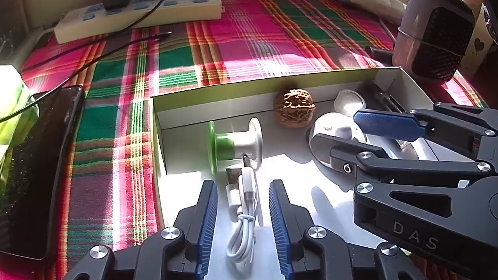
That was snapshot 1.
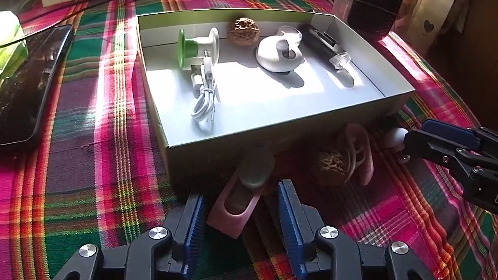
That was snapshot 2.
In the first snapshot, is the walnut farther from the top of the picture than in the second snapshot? Yes.
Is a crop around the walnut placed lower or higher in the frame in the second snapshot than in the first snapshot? Higher.
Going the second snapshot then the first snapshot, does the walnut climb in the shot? No.
